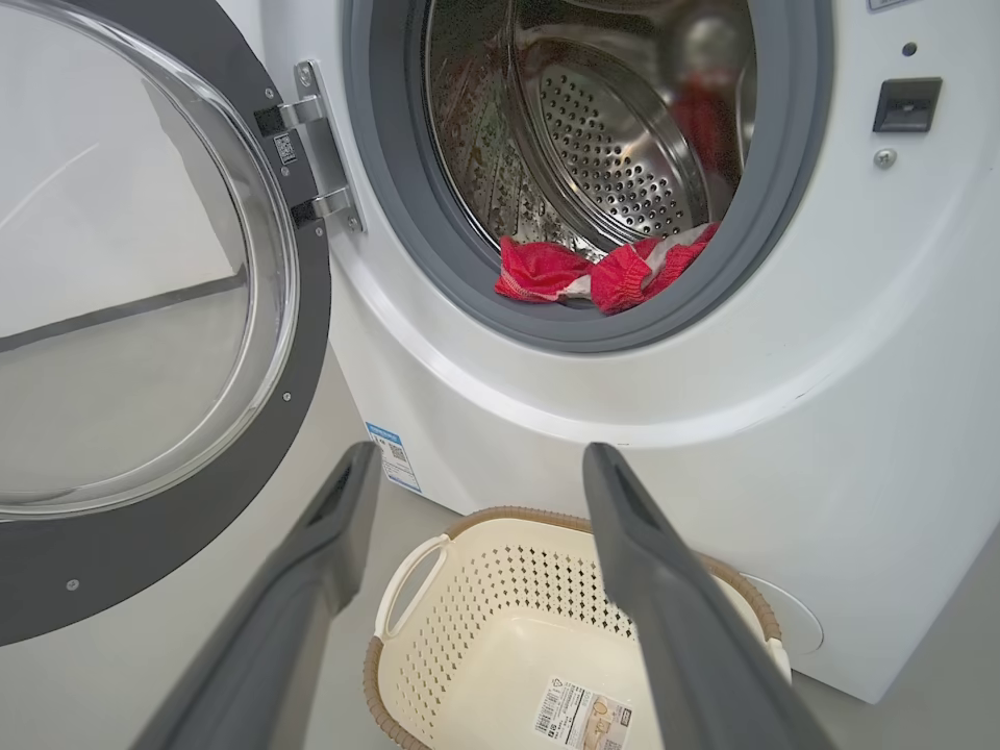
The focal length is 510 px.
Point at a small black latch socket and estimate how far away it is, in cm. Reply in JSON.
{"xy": [907, 100], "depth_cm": 21.4}
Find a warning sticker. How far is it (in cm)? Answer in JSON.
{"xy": [583, 720], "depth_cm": 48.1}
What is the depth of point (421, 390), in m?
0.560
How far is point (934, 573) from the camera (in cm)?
31.4
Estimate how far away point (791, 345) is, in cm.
30.9
